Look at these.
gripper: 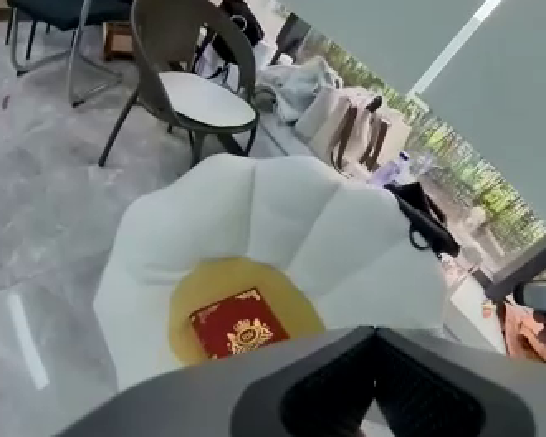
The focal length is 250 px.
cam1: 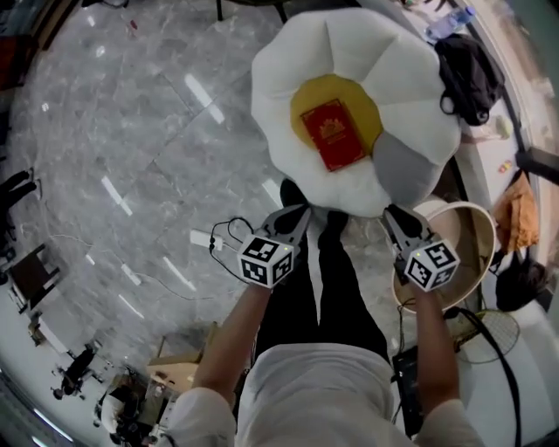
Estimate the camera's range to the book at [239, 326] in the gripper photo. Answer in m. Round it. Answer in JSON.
{"result_m": 0.56}
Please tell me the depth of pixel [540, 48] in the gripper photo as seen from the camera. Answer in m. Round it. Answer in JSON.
{"result_m": 0.39}
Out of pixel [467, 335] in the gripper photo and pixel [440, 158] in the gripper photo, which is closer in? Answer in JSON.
{"result": "pixel [467, 335] in the gripper photo"}
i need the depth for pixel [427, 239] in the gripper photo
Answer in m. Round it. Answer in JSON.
{"result_m": 0.55}
